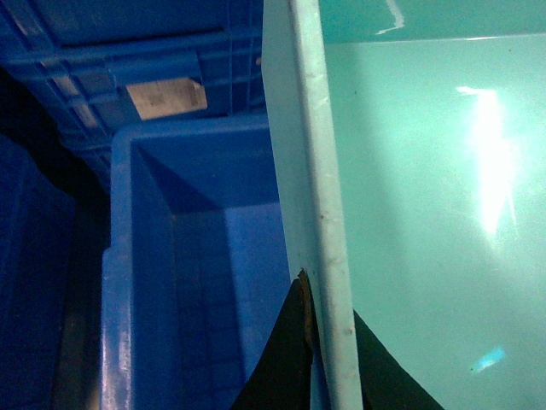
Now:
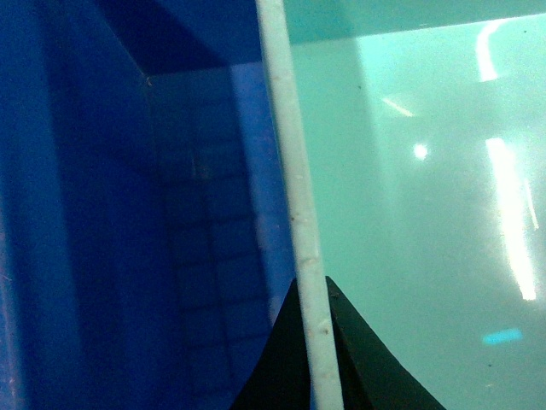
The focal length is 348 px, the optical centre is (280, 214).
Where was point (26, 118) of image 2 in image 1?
[132, 245]
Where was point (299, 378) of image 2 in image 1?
on the gripper
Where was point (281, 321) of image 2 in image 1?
on the gripper
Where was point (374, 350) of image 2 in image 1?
on the gripper
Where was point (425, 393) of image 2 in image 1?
on the gripper
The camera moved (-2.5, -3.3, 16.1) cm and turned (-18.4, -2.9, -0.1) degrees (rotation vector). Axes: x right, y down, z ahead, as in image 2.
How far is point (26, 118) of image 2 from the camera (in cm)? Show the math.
Same point in image 1: (132, 245)
Lens distortion: small
With the camera's turn undone = (132, 245) rotated by (18.4, 2.9, 0.1) degrees = (149, 132)
Shift in x = 149 − 26 = 123 px
Pixels from centre = 149 − 280 = -131 px
Depth = (focal length × move right − pixels from centre × move ahead) ÷ shift = (348 × (-2.5) − (-131) × 16.1) ÷ 123 = (-870 − (-2109.1)) ÷ 123 = 1239.1 ÷ 123 = 10.1 cm
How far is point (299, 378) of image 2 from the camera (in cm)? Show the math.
Same point in image 1: it moves with the camera, so can't triangulate
Depth by eye ≈ 6.3 cm
